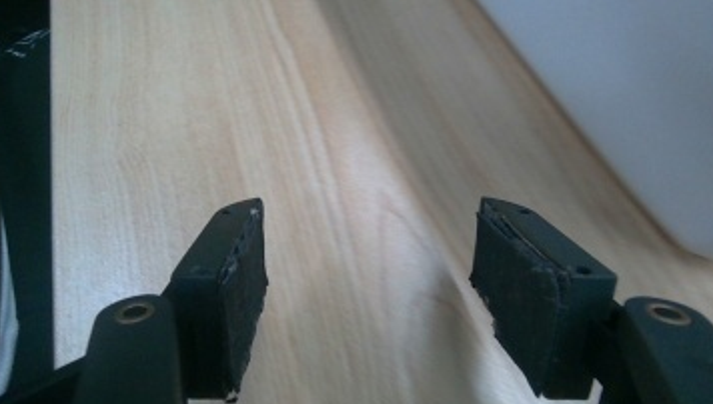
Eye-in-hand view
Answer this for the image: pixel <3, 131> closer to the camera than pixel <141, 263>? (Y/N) N
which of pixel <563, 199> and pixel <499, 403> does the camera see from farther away pixel <563, 199>
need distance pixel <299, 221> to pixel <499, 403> 7.4 cm
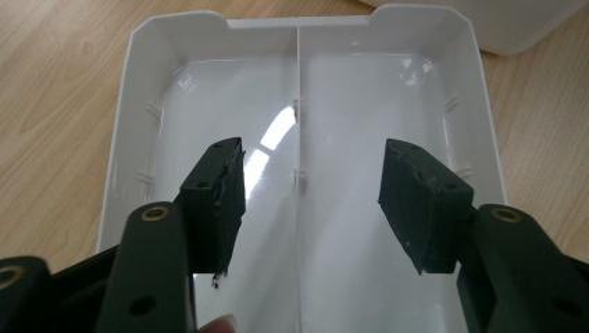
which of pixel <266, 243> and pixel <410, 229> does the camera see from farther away pixel <266, 243>
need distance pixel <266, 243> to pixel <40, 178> 13.0 cm
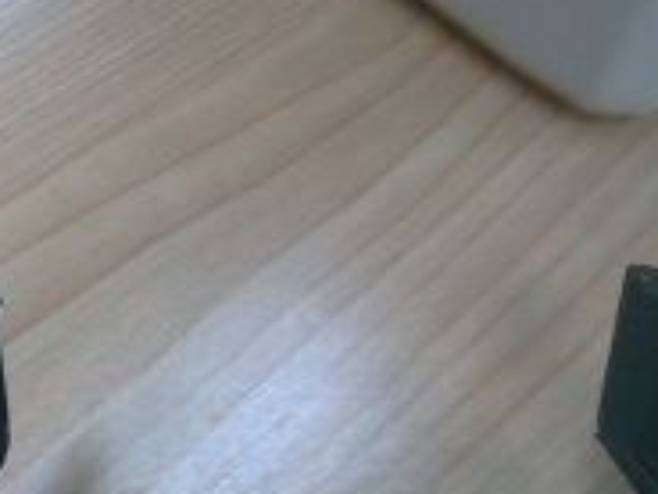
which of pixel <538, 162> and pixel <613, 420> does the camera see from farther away pixel <538, 162>
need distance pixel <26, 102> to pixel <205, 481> 8.5 cm
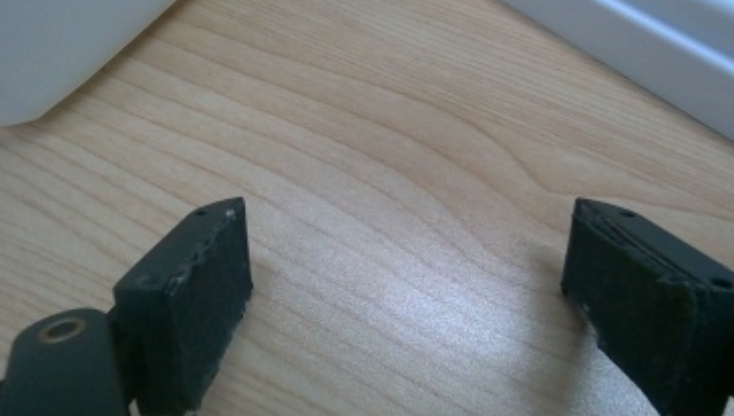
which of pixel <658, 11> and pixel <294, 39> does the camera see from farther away pixel <294, 39>
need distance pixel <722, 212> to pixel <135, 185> 16.0 cm
